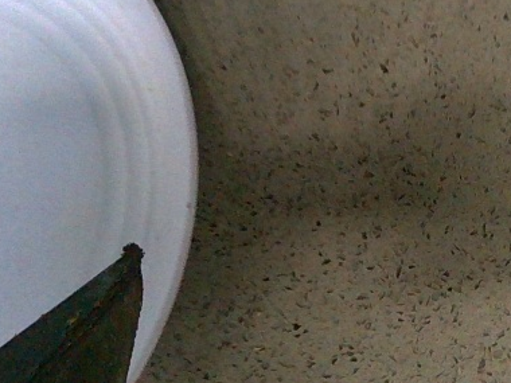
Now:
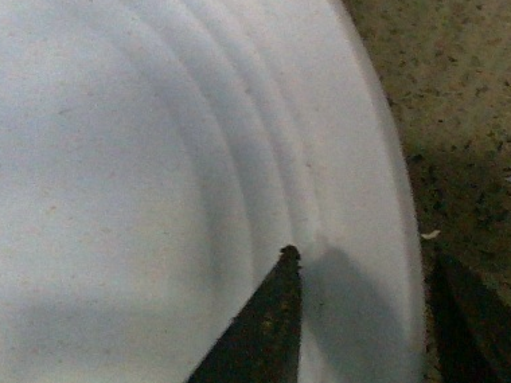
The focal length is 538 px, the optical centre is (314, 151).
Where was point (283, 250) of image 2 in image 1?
on the gripper
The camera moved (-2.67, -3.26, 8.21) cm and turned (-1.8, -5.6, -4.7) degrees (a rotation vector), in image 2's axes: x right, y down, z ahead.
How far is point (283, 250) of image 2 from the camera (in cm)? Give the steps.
Same point in image 1: it moves with the camera, so can't triangulate
Depth by eye: about 10.0 cm
